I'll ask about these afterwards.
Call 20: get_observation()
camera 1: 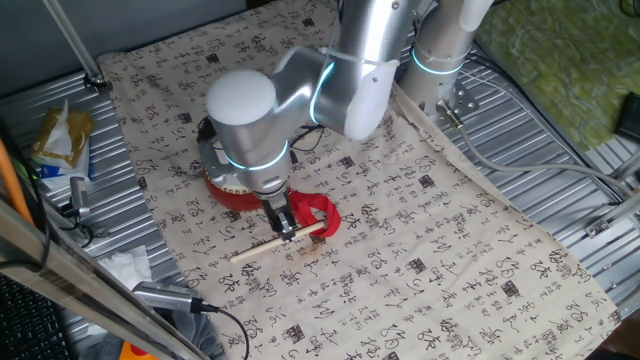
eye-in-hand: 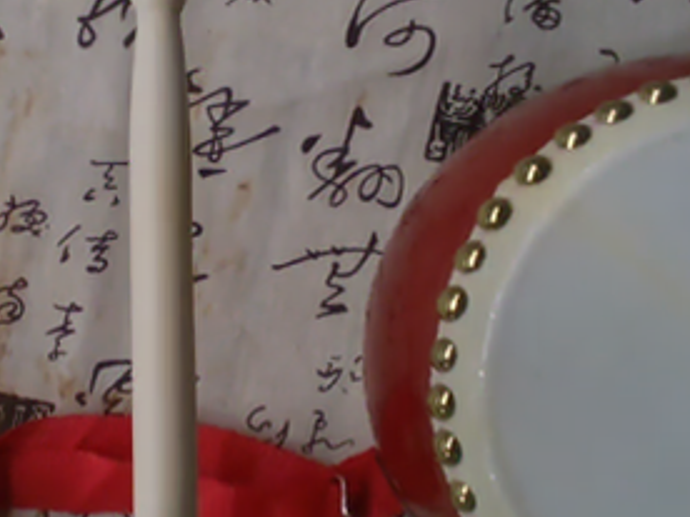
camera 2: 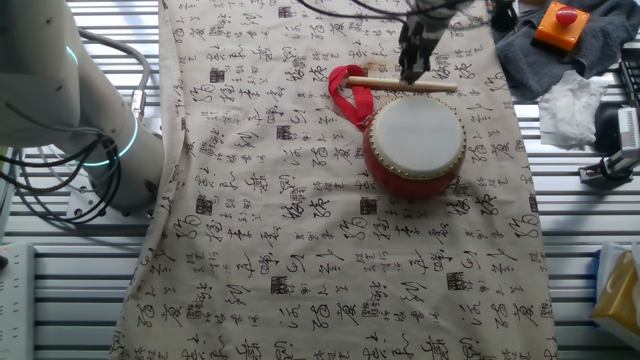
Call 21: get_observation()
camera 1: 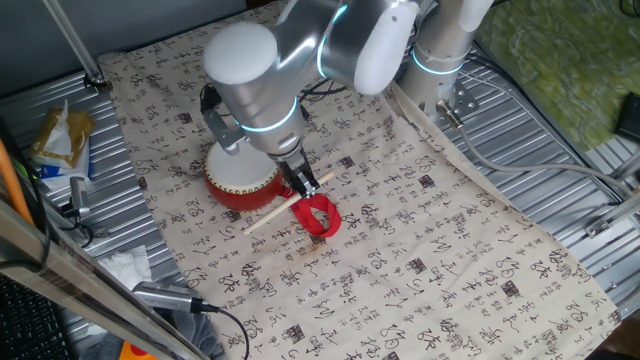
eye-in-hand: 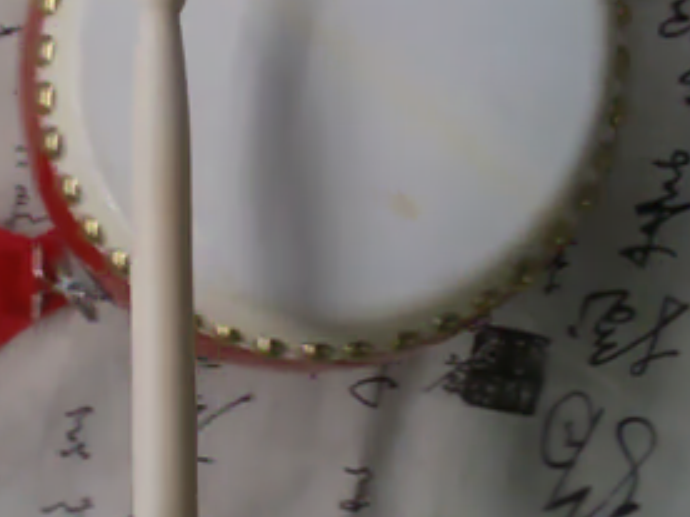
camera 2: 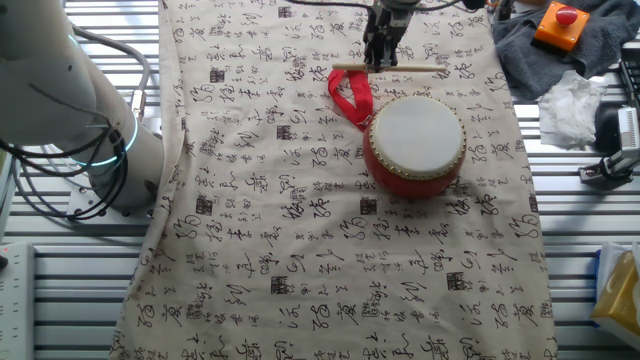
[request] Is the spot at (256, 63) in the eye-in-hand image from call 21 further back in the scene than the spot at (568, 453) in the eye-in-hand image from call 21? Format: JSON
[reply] {"value": false}
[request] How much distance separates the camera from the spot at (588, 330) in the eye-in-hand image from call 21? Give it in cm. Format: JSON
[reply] {"value_cm": 43.9}
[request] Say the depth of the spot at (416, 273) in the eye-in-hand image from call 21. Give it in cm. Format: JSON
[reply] {"value_cm": 31.3}
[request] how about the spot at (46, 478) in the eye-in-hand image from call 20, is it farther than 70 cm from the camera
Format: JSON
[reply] {"value": false}
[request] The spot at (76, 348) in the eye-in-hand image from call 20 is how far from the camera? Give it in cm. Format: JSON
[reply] {"value_cm": 39.7}
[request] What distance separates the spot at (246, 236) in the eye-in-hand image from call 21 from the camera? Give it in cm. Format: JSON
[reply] {"value_cm": 30.4}
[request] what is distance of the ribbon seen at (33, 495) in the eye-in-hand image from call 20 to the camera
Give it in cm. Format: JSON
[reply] {"value_cm": 39.4}
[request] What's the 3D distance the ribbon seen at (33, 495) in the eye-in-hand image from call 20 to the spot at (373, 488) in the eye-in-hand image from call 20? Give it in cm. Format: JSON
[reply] {"value_cm": 12.2}
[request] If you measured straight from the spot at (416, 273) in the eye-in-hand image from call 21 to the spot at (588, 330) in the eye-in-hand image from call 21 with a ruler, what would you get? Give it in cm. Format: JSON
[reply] {"value_cm": 14.6}
